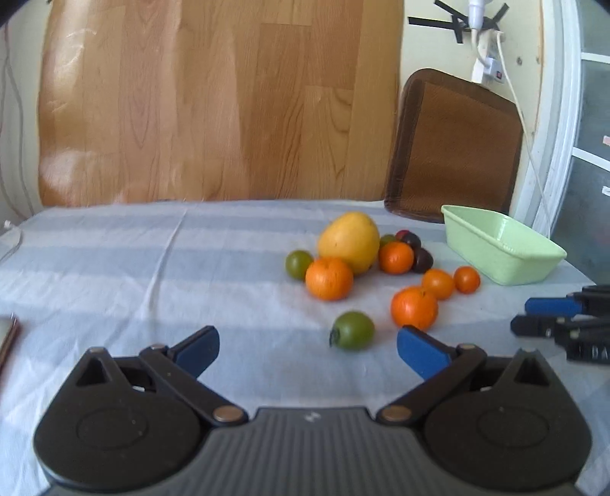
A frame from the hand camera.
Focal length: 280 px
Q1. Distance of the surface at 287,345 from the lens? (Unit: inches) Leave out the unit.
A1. 7.7

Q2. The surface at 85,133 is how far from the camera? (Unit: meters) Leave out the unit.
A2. 0.387

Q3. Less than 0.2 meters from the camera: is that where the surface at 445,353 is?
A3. Yes.

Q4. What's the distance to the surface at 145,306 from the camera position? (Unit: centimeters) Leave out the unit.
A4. 20.7

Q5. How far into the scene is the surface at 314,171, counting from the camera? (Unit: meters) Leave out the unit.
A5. 0.525

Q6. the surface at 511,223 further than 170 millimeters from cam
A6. Yes.

